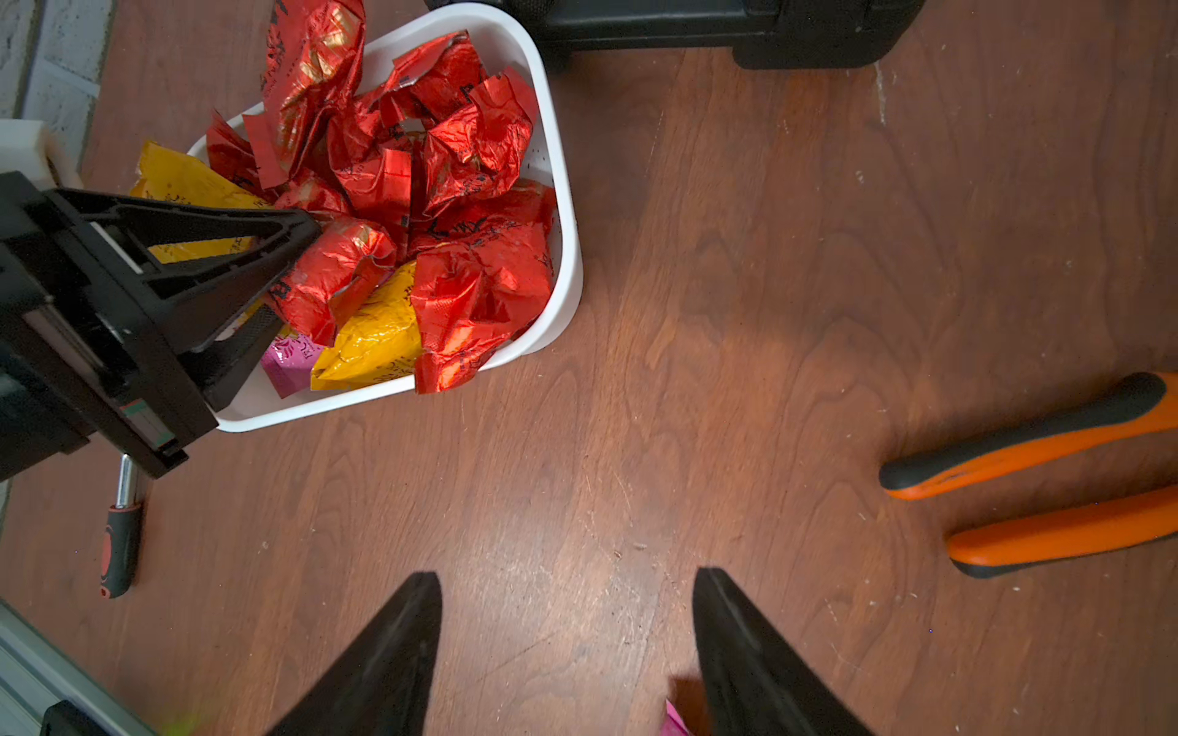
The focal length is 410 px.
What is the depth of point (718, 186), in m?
0.22
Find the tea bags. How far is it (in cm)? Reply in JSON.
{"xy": [445, 191], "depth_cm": 20.3}
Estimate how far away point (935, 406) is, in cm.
18.9
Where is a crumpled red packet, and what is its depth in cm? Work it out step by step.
Pixel: (331, 273)
Endpoints: (292, 328), (380, 225)
Apparent size = √((380 - 292)² + (328 - 225)²) = 135 px
True size ≈ 6.0 cm
Depth = focal length · true size / apparent size = 410 · 6.0 / 135 = 18.2 cm
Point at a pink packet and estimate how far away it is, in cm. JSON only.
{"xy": [287, 363], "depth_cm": 25.9}
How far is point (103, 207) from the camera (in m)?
0.16
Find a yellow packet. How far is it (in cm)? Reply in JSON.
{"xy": [184, 181], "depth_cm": 20.5}
